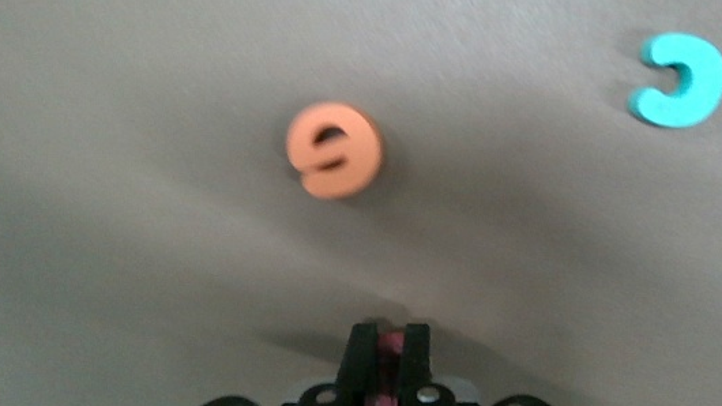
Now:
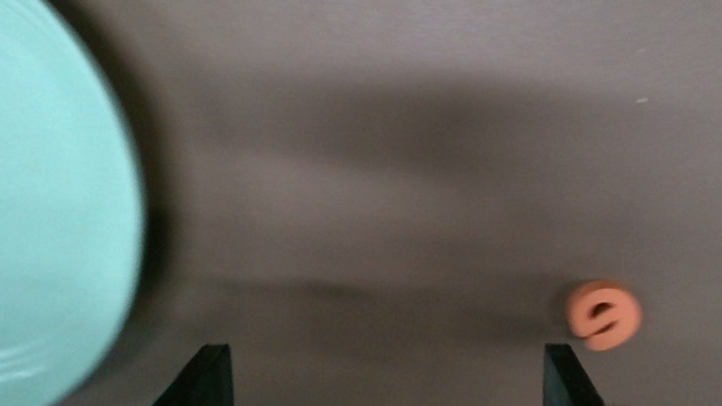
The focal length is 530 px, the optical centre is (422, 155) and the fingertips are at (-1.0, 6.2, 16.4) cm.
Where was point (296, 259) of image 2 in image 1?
out of view
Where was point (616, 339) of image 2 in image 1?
[343, 185]
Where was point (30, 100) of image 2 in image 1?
out of view
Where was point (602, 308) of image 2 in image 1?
[331, 134]
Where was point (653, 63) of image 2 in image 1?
out of view
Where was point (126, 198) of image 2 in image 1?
out of view
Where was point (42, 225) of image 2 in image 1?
out of view
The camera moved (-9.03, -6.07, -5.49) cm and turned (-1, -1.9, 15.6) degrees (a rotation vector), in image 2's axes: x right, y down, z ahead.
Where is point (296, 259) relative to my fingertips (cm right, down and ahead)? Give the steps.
Match in image 1: out of view, so can't triangulate
Estimated depth: about 20.7 cm
Right of the camera = (x - centre x) * depth / focal length = (296 - 422) * 20.7 / 530 = -4.9 cm
Down from the camera = (y - centre y) * depth / focal length = (259 - 155) * 20.7 / 530 = 4.1 cm
Offset = (right, down, depth) - fingertips = (-4.9, 4.1, 20.7) - (-1.0, 6.2, 16.4) = (-3.9, -2.1, 4.3) cm
If I closed now, would that point be between the fingertips? no
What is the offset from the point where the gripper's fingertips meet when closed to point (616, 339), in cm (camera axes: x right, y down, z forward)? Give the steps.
Match in image 1: (343, 185)
Lens distortion: small
With the camera's turn undone = (343, 185) rotated by (1, 1.9, -15.6) degrees = (370, 193)
Parallax in x = 370 - 616 = -246 px
Pixels from centre = 370 - 422 = -52 px
Depth = (focal length * move right - pixels from centre * move ahead) / parallax = (530 * (-9.03) - (-52) * (-5.49)) / (-246) = (-4785.9 - 285.48) / (-246) = -5071.38 / (-246) = 20.6 cm
Right of the camera = (x - centre x) * depth / focal length = (616 - 422) * 20.6 / 530 = 7.5 cm
Down from the camera = (y - centre y) * depth / focal length = (339 - 155) * 20.6 / 530 = 7.2 cm
Offset = (right, down, depth) - fingertips = (7.5, 7.2, 20.6) - (-1.0, 6.2, 16.4) = (8.5, 1.0, 4.2) cm
If I closed now, would that point be between the fingertips? no
